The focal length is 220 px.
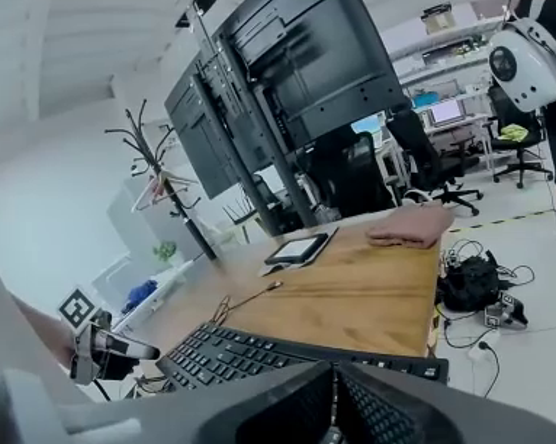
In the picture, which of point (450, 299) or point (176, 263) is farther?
point (176, 263)

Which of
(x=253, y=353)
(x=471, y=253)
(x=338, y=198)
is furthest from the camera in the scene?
(x=338, y=198)

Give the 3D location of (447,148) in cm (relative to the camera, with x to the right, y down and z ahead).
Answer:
(203.2, -102.7, 219.1)

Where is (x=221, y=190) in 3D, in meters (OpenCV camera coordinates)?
(-0.318, -0.176, 1.274)

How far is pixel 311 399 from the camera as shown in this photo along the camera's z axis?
7.3 cm

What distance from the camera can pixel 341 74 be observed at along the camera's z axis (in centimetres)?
65.0

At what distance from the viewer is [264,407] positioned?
57 mm

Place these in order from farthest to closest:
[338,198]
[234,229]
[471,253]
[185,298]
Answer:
[234,229], [338,198], [471,253], [185,298]

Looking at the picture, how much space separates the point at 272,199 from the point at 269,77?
2576 mm

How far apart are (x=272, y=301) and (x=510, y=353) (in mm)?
968

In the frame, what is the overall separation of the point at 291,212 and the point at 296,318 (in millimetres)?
2778

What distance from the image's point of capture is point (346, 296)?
0.297 metres

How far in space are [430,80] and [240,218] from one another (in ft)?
10.345

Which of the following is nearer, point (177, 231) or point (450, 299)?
point (450, 299)

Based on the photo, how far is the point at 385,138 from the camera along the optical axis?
2.336 m

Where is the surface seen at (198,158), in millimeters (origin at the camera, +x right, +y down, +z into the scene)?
(-470, -371, 1313)

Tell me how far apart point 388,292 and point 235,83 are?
2.782 feet

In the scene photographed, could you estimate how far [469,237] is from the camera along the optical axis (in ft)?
3.961

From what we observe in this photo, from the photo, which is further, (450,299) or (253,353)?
(450,299)

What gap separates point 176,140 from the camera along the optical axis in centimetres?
254.3

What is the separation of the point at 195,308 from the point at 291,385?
63.3cm

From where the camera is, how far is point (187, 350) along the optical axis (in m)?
0.348

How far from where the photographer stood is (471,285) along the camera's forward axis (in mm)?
765
